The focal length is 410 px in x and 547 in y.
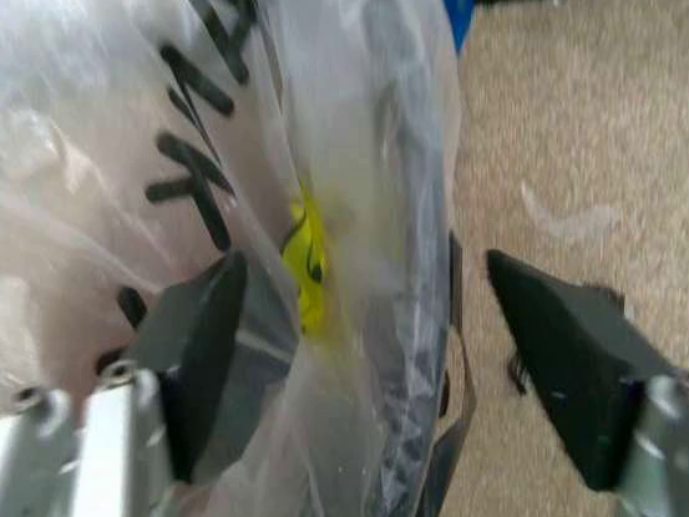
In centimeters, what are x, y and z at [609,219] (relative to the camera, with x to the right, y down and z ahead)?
(21.4, -2.3, 33.5)

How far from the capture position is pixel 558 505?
0.293 meters

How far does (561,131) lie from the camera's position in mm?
361

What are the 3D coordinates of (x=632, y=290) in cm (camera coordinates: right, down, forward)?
(22.1, 1.9, 32.0)

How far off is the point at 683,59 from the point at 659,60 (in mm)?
17

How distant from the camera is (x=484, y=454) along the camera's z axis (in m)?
0.310

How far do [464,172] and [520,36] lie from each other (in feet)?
0.382

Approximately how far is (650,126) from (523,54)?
0.371 ft

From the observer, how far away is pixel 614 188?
0.341 meters

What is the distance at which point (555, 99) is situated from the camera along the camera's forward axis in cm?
36.9

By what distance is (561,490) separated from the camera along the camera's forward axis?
295 mm

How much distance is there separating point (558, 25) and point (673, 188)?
5.73 inches

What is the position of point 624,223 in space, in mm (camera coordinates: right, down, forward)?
(224, -21, 333)

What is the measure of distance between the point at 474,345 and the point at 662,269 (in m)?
0.147

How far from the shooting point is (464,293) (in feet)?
1.138

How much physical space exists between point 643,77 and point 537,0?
0.105m

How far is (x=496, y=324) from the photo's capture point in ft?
1.094

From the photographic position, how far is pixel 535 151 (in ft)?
1.186
